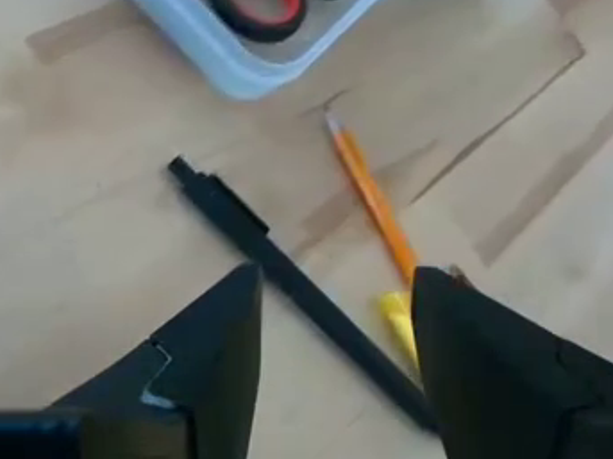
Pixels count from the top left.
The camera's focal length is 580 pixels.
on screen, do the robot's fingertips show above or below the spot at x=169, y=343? In the shot, the robot's fingertips are above the spot at x=169, y=343.
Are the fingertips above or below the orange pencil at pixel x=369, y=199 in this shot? In the shot, the fingertips are below the orange pencil at pixel x=369, y=199.
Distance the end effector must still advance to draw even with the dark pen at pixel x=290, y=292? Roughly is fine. Looks like 9 cm.
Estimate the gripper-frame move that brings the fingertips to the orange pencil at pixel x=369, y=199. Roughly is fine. You'd move 2 cm right, 3 cm down and 13 cm forward.
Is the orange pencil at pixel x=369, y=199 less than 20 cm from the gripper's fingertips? yes
